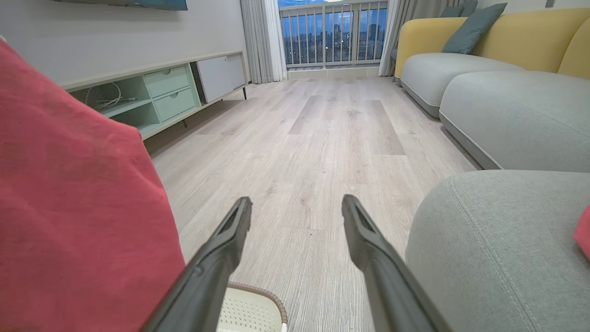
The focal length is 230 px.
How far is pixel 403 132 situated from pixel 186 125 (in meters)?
1.806

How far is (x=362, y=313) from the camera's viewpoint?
57.2 centimetres

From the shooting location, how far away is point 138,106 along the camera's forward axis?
1.485 m

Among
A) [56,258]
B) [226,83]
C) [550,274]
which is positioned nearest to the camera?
[56,258]

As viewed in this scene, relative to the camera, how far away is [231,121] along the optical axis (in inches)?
83.07

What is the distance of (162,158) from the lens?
151.5cm

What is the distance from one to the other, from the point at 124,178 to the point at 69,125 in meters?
0.054

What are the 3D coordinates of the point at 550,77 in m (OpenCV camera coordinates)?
(1.213, -0.429, 1.037)

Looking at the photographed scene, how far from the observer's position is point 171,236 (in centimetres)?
22.1

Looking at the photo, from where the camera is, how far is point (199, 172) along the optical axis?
4.276 feet

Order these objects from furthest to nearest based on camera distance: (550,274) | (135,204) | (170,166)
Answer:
(170,166), (550,274), (135,204)

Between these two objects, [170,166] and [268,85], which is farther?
[268,85]

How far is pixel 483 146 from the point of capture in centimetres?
101.4

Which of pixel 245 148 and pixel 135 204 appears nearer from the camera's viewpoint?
pixel 135 204

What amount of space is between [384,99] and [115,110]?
2.237 m

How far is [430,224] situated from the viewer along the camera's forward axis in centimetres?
43.8

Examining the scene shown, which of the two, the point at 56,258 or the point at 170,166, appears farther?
the point at 170,166

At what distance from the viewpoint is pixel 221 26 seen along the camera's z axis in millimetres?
2846

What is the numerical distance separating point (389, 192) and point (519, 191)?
64.1 cm

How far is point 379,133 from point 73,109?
1598 mm

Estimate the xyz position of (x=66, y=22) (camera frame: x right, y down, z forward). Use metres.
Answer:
(-1.266, -0.804, 1.209)

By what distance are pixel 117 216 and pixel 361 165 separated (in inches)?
45.23

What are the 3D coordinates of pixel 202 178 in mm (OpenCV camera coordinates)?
(-499, 63, 1243)
